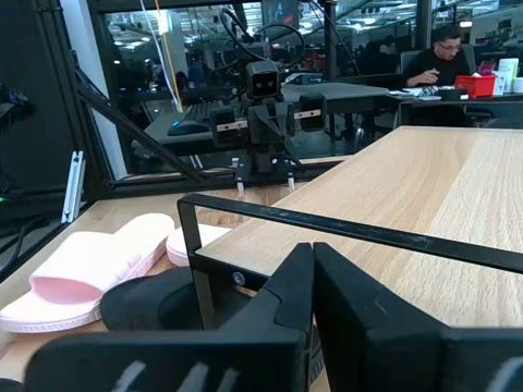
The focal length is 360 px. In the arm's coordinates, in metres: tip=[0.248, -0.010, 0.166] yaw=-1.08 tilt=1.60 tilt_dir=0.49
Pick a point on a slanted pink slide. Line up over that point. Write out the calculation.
Slanted pink slide: at (97, 259)
Where the gripper would land: (321, 374)
Error right in the image ≈ -0.228 m
Error up in the image ≈ 0.251 m
Image right, in the arm's axes = (cos(yaw), sin(yaw)) = (cos(-1.08), sin(-1.08)) = (0.471, -0.882)
Image up, in the arm's axes = (-sin(yaw), cos(yaw)) = (0.882, 0.471)
Move = error right * image right + error up * image up = -0.228 * (0.471, -0.882) + 0.251 * (0.882, 0.471) = (0.114, 0.319) m
New position = tip + move = (0.248, -0.010) + (0.114, 0.319) = (0.362, 0.309) m
Length of the move = sqrt(0.114^2 + 0.319^2) = 0.339 m
Lined up already (within 0.02 m)? 0.339 >= 0.02, so no
